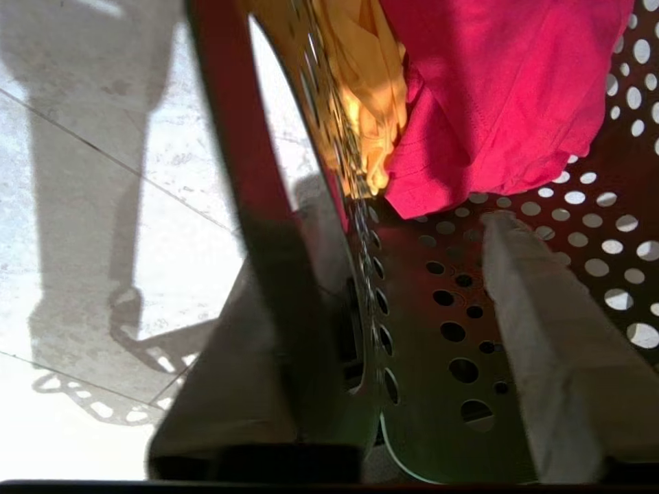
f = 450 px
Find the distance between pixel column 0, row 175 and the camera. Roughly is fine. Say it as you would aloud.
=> Forty-eight centimetres
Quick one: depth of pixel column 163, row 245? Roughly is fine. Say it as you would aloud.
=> Fifty-two centimetres
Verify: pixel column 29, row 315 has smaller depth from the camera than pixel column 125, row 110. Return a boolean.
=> False
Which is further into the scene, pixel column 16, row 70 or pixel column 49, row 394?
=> Pixel column 49, row 394
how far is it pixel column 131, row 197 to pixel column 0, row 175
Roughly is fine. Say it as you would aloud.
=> Thirteen centimetres
